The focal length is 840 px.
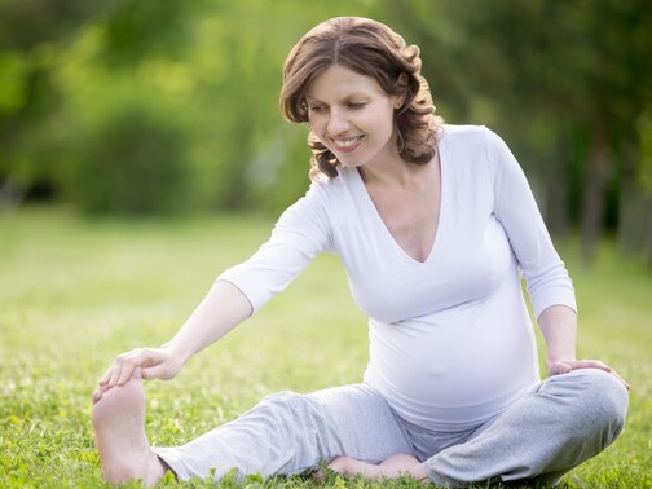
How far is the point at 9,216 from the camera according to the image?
31246mm

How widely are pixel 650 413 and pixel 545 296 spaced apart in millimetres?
2600

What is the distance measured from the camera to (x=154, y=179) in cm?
2783

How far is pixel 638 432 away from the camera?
17.8ft

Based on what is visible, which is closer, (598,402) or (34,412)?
(598,402)

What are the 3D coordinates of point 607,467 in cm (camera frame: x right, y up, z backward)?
(145, -116, -438)

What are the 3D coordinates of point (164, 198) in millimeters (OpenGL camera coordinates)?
(-5458, 1556, -28128)

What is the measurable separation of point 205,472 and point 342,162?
146 centimetres

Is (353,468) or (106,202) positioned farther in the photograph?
(106,202)

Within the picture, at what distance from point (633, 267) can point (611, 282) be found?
206 inches

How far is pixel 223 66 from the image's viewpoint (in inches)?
1473

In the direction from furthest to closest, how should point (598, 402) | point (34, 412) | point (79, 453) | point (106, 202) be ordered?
point (106, 202)
point (34, 412)
point (79, 453)
point (598, 402)

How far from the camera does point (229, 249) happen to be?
70.5ft

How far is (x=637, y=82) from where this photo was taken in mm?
20986

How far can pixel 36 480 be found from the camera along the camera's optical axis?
3383 millimetres

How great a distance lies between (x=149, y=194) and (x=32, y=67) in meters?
8.41

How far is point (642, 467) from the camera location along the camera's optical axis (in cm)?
443

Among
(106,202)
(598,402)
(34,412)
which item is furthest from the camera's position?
(106,202)

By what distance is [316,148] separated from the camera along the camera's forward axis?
391 cm

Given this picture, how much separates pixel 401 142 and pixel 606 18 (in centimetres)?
1849

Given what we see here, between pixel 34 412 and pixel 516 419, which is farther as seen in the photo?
pixel 34 412

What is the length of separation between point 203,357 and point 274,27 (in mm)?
31893

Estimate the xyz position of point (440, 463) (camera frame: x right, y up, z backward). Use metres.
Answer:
(0.50, -0.96, -3.68)
